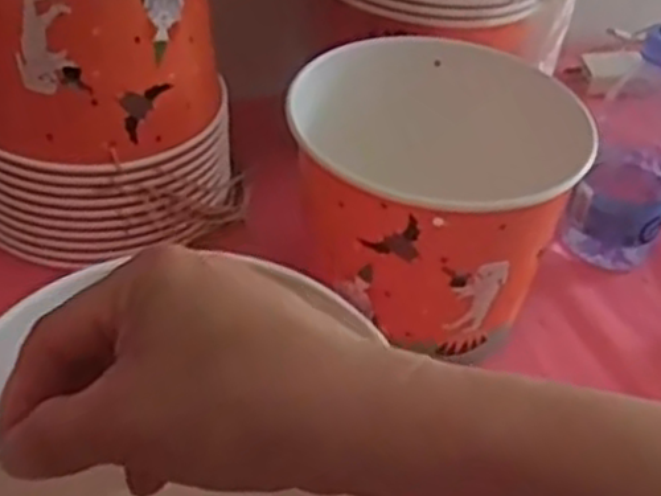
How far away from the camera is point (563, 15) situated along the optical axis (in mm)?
585

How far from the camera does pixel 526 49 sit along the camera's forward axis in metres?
0.605

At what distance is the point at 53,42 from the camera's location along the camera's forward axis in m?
0.502

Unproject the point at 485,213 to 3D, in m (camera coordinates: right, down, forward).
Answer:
(0.075, -0.017, 0.460)

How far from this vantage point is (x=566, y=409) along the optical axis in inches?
11.27

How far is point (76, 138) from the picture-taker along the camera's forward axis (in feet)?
1.745

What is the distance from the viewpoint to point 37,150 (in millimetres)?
538

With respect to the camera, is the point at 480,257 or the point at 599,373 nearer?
the point at 480,257

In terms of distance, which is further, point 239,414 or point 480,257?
point 480,257

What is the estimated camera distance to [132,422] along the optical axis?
0.304 meters

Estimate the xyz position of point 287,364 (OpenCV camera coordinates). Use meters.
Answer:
(-0.013, 0.035, 0.290)

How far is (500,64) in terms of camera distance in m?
0.554

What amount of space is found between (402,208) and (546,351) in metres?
0.163

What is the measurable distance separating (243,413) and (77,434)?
0.062 metres

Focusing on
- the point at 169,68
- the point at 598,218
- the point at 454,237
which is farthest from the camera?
the point at 598,218

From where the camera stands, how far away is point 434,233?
1.529ft

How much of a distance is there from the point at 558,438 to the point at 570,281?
1.109ft

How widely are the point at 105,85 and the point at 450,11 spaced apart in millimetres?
214

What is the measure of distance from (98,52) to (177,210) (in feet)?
0.359

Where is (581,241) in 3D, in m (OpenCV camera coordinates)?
(0.166, -0.004, 0.625)

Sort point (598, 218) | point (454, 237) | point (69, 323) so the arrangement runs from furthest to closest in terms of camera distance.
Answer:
point (598, 218) > point (454, 237) > point (69, 323)

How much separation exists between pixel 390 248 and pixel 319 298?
0.092 m

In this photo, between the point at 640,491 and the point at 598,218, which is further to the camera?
the point at 598,218
